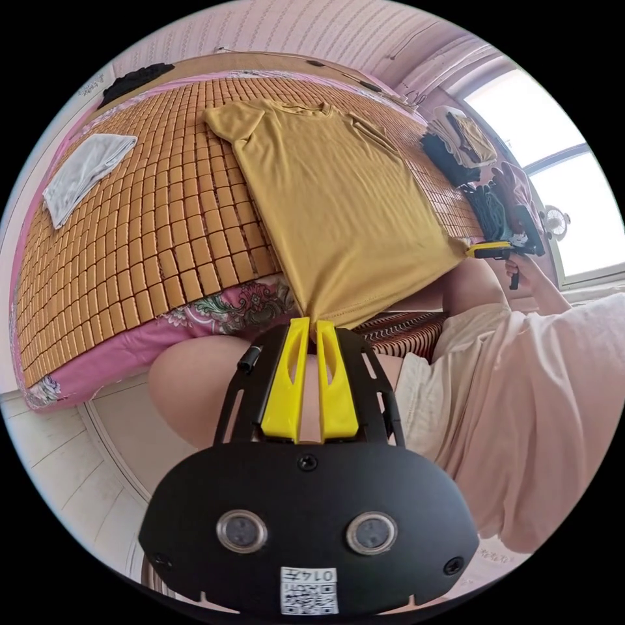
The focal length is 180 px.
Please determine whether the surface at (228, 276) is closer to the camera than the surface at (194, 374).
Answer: nope
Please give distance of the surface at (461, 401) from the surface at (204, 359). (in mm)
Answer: 312 millimetres
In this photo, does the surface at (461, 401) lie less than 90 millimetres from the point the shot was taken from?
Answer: nope
